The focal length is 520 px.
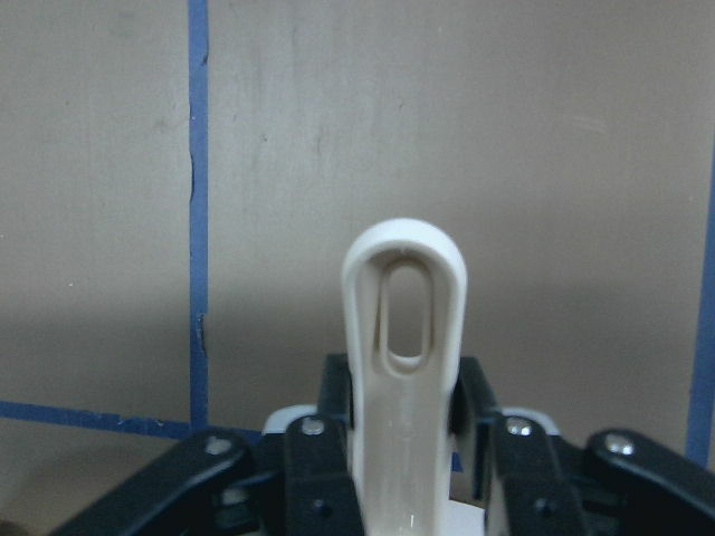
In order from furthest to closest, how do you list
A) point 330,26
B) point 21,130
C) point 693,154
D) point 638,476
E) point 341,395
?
point 21,130 > point 330,26 > point 693,154 > point 341,395 > point 638,476

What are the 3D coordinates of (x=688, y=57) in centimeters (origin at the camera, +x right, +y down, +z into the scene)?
(14.1, -9.0, 22.2)

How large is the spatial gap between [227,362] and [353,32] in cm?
17.6

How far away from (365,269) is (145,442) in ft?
0.682

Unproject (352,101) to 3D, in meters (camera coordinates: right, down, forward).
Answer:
(-0.005, -0.080, 0.251)

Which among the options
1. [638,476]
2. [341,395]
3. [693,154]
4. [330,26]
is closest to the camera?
[638,476]

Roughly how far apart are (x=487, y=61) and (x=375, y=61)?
0.052 metres

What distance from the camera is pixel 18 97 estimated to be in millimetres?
289

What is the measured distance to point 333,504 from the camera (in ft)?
0.268

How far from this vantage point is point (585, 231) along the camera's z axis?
9.13 inches

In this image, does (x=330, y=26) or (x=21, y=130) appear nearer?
(x=330, y=26)

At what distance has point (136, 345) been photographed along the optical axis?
27.8 centimetres

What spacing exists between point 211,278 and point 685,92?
0.237 meters

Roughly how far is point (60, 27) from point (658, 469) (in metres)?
0.334

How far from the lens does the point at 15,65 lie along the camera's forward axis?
0.946 feet

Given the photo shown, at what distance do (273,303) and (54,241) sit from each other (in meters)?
0.133

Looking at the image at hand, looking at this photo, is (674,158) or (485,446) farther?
(674,158)

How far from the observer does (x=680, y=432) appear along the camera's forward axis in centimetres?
22.8

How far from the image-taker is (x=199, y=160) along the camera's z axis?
26.7 centimetres

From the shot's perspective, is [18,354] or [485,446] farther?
[18,354]

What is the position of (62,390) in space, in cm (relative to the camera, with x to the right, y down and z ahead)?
(-16.8, 6.9, 28.8)

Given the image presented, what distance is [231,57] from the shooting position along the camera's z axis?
0.263 m

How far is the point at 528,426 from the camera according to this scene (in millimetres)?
105
